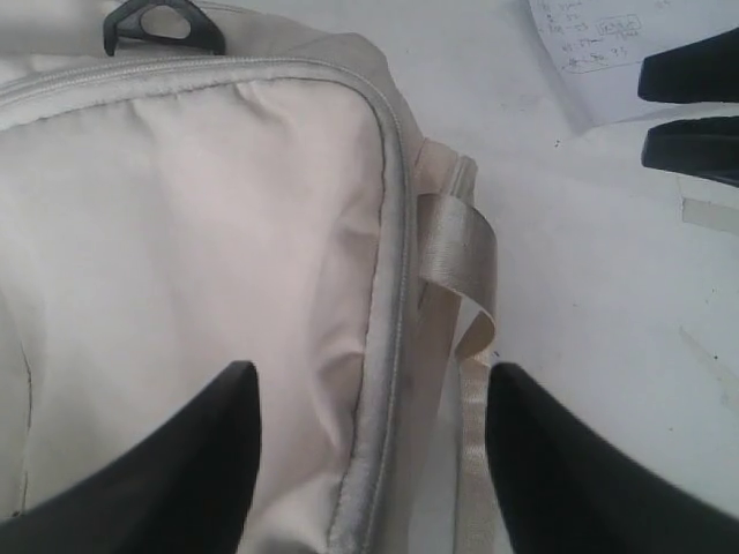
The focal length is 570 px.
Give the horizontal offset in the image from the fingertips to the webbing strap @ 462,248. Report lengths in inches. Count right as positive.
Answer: 1.3
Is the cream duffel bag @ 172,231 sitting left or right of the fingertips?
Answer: left
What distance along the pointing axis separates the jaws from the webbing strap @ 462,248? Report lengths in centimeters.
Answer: 9.3
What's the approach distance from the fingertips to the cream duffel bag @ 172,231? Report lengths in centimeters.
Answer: 8.5
